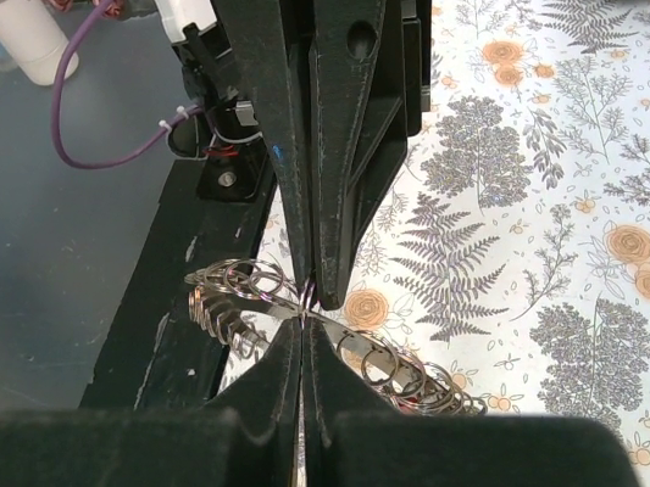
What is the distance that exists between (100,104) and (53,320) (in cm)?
32.0

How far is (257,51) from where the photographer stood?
0.457 ft

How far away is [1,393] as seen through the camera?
0.430m

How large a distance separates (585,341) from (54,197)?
0.575 metres

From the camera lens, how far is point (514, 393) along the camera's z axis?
36.9 centimetres

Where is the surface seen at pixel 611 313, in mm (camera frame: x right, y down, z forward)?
(234, 57, 394)

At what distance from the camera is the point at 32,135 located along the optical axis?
2.064 feet

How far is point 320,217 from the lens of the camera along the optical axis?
143 millimetres

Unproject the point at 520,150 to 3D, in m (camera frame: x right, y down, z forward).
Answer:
(0.198, -0.094, 0.497)

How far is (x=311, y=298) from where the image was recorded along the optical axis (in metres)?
0.154

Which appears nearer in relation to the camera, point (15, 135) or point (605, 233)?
point (605, 233)

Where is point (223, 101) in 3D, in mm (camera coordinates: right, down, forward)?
(-101, -141, 478)

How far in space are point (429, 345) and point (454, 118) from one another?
26.3cm

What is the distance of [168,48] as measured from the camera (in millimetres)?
687

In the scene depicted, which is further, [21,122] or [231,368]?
[21,122]

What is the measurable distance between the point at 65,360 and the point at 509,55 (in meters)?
0.584

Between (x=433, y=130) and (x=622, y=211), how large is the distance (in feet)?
0.649

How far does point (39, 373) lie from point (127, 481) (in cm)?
49.2

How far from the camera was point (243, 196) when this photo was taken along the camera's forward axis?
509 millimetres

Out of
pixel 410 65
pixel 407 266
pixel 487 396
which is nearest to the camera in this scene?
pixel 410 65

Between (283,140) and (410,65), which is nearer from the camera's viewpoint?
(283,140)

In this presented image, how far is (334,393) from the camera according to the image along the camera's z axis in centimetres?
8.6

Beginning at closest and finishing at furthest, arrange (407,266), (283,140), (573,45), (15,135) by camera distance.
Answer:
(283,140) → (407,266) → (573,45) → (15,135)
